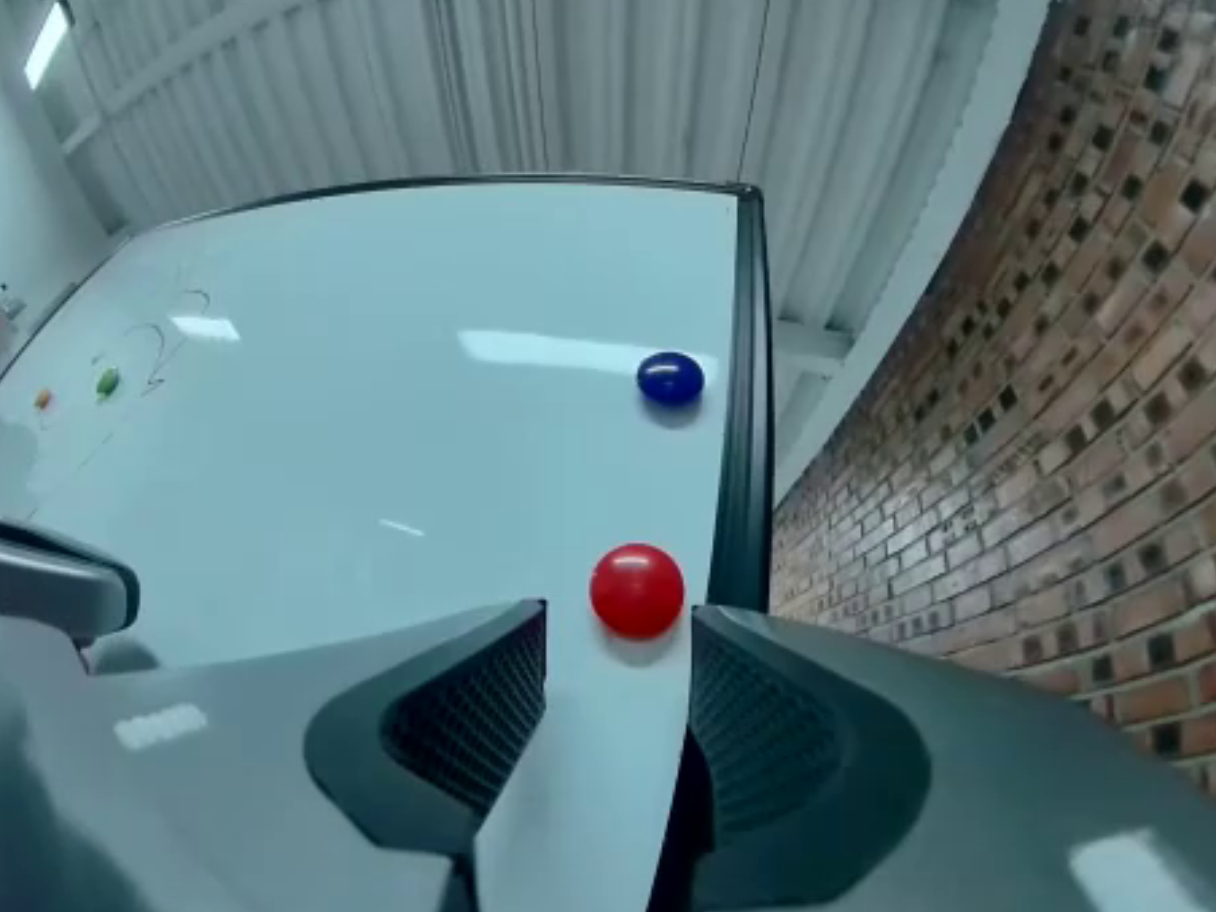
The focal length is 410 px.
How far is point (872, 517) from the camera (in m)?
1.129
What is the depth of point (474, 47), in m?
1.115
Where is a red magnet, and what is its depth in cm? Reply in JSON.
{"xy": [638, 590], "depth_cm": 11.9}
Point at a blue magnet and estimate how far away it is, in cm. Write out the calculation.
Position in the image: (671, 380)
Opposite edges: (636, 380), (703, 380)
Span in the image = 703 - 636 = 67 px
Real span ~ 2.9 cm
Distance = focal length * real span / span in the image = 410 * 2.9 / 67 = 17.7 cm
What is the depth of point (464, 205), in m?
0.272
